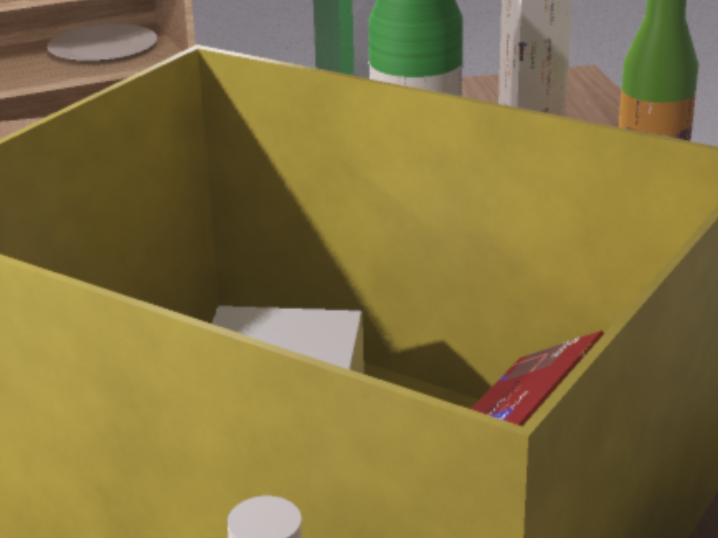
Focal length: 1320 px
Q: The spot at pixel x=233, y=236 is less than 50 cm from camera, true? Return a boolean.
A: False
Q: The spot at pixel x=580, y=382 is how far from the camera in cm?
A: 54.7
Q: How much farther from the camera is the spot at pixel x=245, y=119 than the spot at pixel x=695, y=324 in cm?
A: 23.8
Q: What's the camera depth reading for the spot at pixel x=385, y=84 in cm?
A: 84.3
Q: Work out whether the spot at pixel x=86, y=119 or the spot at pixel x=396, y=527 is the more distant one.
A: spot at pixel x=86, y=119
